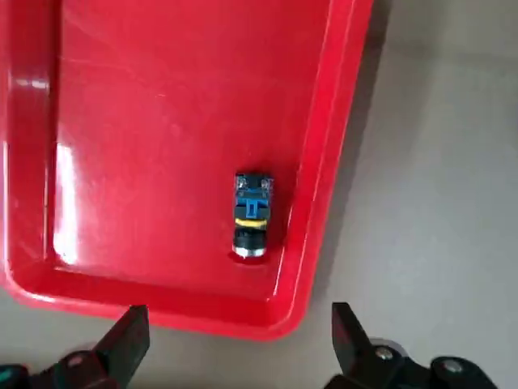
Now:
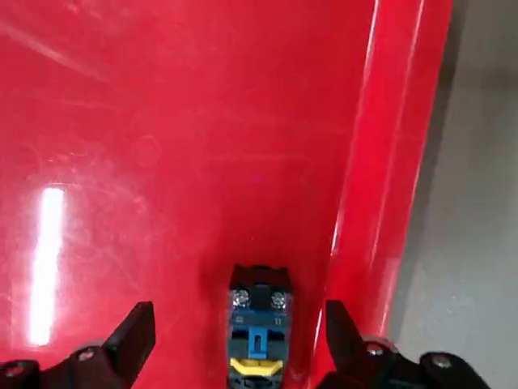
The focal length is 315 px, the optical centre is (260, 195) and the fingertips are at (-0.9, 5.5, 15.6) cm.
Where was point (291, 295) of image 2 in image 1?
[272, 181]
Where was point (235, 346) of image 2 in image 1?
[238, 211]
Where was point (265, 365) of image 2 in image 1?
[256, 221]
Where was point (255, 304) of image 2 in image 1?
[250, 186]
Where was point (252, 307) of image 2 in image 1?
[248, 187]
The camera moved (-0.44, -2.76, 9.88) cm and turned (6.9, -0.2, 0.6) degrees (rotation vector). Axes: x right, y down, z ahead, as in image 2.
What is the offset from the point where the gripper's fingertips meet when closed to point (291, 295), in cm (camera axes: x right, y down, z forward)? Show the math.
Same point in image 1: (272, 181)
Lens distortion: small
With the camera's turn undone = (272, 181) rotated by (-6.9, 0.2, -0.6) degrees = (273, 219)
Parallax in y = 219 - 295 = -76 px
Pixels from centre = 219 - 195 = 24 px
Depth = (focal length × move down - pixels from centre × move ahead) / parallax = (315 × (-2.76) - 24 × 9.88) / (-76) = (-869.4 - 237.12) / (-76) = -1106.52 / (-76) = 14.6 cm
Right of the camera = (x - centre x) × depth / focal length = (291 - 260) × 14.6 / 315 = 1.4 cm
Down from the camera = (y - centre y) × depth / focal length = (295 - 195) × 14.6 / 315 = 4.6 cm
From the fingertips = (right, down, depth) - fingertips = (1.4, 4.6, 14.6) - (-0.9, 5.5, 15.6) = (2.3, -0.9, -1.0) cm
Between the fingers? maybe
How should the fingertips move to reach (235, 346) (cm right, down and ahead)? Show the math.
Same point in image 1: (238, 211)
Lens distortion: small
With the camera's turn undone = (238, 211) rotated by (-6.9, 0.2, -0.6) degrees = (239, 250)
Parallax in y = 250 - 346 = -96 px
Pixels from centre = 250 - 195 = 55 px
Depth = (focal length × move down - pixels from centre × move ahead) / parallax = (315 × (-2.76) - 55 × 9.88) / (-96) = (-869.4 - 543.4) / (-96) = -1412.8 / (-96) = 14.7 cm
Right of the camera = (x - centre x) × depth / focal length = (235 - 260) × 14.7 / 315 = -1.2 cm
Down from the camera = (y - centre y) × depth / focal length = (346 - 195) × 14.7 / 315 = 7.0 cm
From the fingertips = (right, down, depth) - fingertips = (-1.2, 7.0, 14.7) - (-0.9, 5.5, 15.6) = (-0.3, 1.5, -0.9) cm
Between the fingers? maybe
